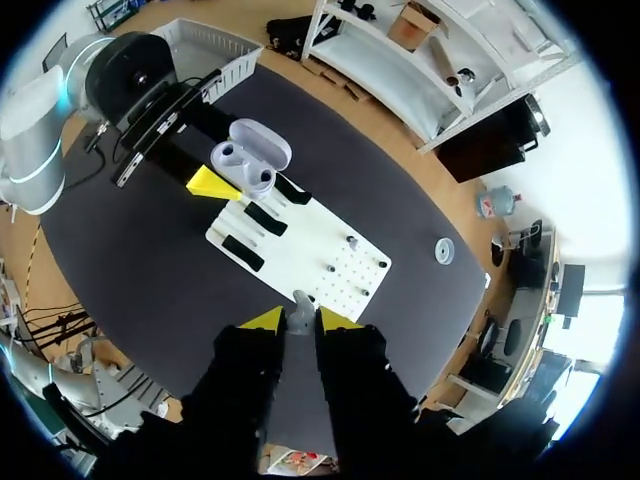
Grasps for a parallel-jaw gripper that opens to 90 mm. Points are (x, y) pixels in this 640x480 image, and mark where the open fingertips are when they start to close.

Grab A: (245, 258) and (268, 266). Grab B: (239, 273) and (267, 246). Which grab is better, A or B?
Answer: B

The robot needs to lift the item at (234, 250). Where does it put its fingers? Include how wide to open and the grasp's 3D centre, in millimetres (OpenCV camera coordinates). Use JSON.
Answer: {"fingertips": [[235, 263], [251, 241]], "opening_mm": 43, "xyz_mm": [-97, 30, 311]}

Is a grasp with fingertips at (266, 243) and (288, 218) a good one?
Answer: Yes

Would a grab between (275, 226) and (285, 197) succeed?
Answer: No

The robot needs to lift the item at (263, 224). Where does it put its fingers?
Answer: [[254, 235], [277, 208]]

